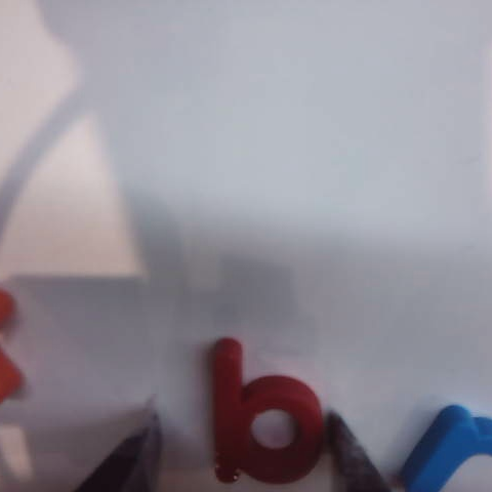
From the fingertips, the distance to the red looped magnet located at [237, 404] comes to 0.5 cm.
